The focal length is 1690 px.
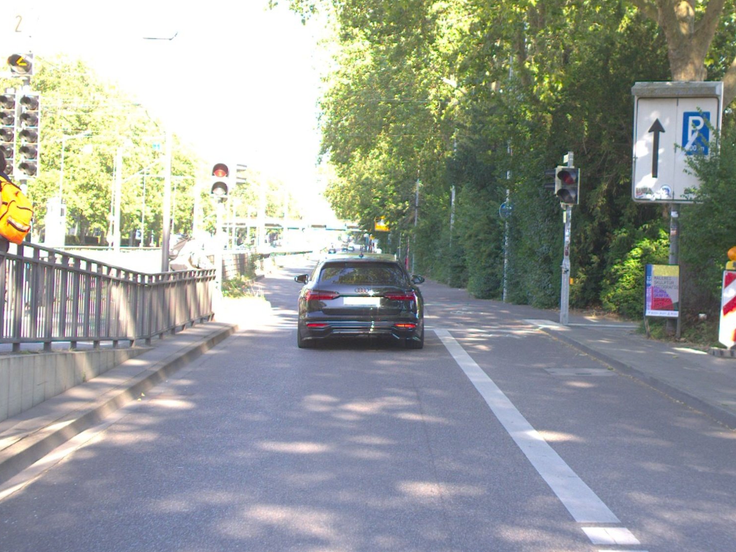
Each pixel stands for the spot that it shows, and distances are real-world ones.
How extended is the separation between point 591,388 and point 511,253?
1393 inches

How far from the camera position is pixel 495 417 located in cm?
1614

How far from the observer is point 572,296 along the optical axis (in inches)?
1629

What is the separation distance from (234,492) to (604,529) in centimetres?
262

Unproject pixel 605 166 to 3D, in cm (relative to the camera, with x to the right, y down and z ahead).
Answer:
(579, -266, 4116)

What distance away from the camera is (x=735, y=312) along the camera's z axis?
24.3 meters

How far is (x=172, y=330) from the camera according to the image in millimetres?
23992

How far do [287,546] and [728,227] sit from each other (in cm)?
1848

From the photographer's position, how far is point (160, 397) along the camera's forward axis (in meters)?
17.9

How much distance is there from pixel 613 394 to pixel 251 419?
492 cm

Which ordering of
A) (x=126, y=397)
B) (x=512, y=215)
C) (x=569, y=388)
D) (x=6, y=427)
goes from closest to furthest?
(x=6, y=427), (x=126, y=397), (x=569, y=388), (x=512, y=215)

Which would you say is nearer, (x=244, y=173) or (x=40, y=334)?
(x=40, y=334)

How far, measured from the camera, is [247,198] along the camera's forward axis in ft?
114

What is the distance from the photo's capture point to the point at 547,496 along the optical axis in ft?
36.3

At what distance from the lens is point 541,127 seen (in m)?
42.1

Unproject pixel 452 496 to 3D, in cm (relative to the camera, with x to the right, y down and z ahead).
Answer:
(54, 141, 1089)

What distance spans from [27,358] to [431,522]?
5466 mm

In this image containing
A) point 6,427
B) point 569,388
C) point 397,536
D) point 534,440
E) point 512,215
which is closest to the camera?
point 397,536

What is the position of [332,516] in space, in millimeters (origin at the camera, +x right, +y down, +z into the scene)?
(-208, 1432, 10134)

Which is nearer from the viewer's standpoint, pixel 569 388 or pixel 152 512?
pixel 152 512

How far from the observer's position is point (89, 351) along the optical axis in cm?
1719

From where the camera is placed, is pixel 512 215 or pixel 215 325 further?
pixel 512 215

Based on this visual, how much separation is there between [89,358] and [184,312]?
8.25 metres
